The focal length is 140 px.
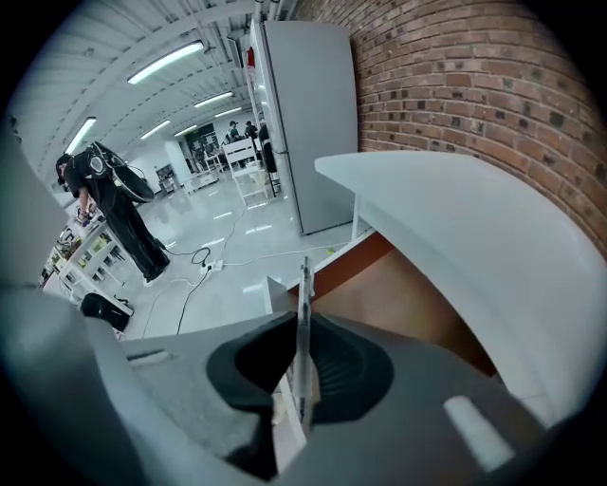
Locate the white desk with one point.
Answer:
(475, 219)

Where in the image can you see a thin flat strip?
[305,281]

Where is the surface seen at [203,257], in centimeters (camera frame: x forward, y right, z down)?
(124.0, -102.9, 15.8)

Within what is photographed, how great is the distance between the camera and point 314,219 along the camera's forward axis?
1160 mm

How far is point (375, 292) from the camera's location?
0.904ft

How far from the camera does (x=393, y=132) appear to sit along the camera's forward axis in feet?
2.00

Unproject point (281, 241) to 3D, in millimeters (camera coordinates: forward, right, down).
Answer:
(1244, -227, -2)

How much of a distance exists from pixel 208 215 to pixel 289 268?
1.79m

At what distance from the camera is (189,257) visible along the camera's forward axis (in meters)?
1.27

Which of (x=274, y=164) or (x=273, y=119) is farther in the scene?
(x=274, y=164)

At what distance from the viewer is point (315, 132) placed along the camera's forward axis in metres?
0.74

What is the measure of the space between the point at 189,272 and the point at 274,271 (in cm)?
88.1

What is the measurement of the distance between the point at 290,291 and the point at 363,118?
114.1 cm

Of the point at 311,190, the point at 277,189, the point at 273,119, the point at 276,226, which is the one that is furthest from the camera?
the point at 277,189

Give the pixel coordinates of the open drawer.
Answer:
[417, 305]

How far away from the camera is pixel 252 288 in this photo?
0.93 metres

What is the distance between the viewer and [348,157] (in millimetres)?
182

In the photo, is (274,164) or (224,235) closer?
(224,235)

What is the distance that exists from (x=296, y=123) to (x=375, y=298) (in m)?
0.92

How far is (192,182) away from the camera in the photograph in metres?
3.52
